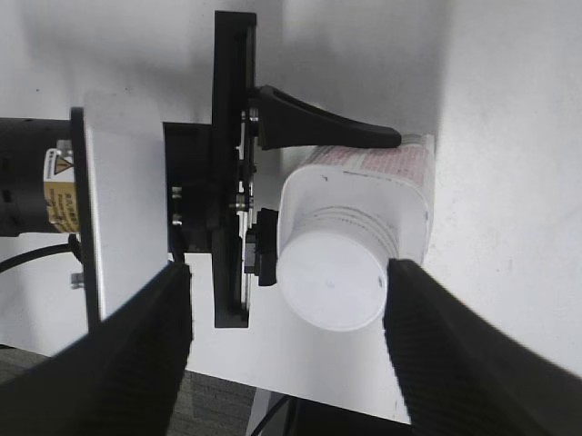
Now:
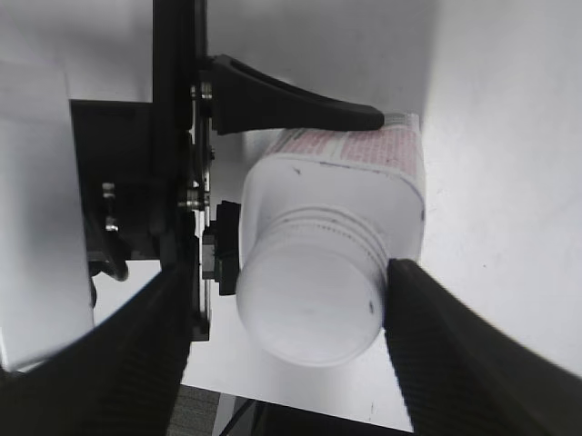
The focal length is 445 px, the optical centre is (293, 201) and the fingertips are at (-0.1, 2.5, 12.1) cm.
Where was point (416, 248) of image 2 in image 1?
[421, 242]
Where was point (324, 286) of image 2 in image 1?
[343, 264]
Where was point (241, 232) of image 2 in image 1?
[279, 227]
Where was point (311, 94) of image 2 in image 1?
[338, 117]
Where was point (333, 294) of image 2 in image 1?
[350, 271]
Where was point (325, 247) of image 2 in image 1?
[344, 233]
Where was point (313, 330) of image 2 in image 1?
[335, 297]
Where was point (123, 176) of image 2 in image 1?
[186, 181]
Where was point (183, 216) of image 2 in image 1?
[231, 217]
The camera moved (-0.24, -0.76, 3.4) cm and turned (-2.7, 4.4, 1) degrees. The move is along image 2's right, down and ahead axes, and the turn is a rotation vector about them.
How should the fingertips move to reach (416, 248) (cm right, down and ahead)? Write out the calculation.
Same point in image 1: (421, 242)
Lens distortion: small
With the camera's turn undone = (421, 242) rotated by (2.7, -4.4, -1) degrees = (385, 218)
Parallax in x = 385 − 416 = -31 px
Pixels from centre = 385 − 293 = 92 px
Depth = (focal length × move right − pixels from centre × move ahead) ÷ parallax = (445 × (-0.24) − 92 × 3.4) ÷ (-31) = (-106.8 − 312.8) ÷ (-31) = -419.6 ÷ (-31) = 13.5 cm
Right of the camera = (x − centre x) × depth ÷ focal length = (416 − 293) × 13.5 ÷ 445 = 3.7 cm
Down from the camera = (y − centre y) × depth ÷ focal length = (248 − 201) × 13.5 ÷ 445 = 1.4 cm
From the fingertips = (right, down, depth) − fingertips = (3.7, 1.4, 13.5) − (-0.1, 2.5, 12.1) = (3.8, -1.1, 1.4) cm
Would the fingertips close on that exact spot? no
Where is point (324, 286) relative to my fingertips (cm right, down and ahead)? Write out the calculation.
Same point in image 1: (343, 264)
Lens distortion: small
With the camera's turn undone = (343, 264) rotated by (2.7, -4.4, -1) degrees = (309, 242)
Parallax in y = 242 − 286 = -44 px
Pixels from centre = 242 − 201 = 41 px
Depth = (focal length × move down − pixels from centre × move ahead) ÷ parallax = (445 × (-0.76) − 41 × 3.4) ÷ (-44) = (-338.2 − 139.4) ÷ (-44) = -477.6 ÷ (-44) = 10.9 cm
Right of the camera = (x − centre x) × depth ÷ focal length = (324 − 293) × 10.9 ÷ 445 = 0.8 cm
Down from the camera = (y − centre y) × depth ÷ focal length = (286 − 201) × 10.9 ÷ 445 = 2.1 cm
From the fingertips = (right, down, depth) − fingertips = (0.8, 2.1, 10.9) − (-0.1, 2.5, 12.1) = (0.9, -0.4, -1.2) cm
Would the fingertips close on that exact spot? yes
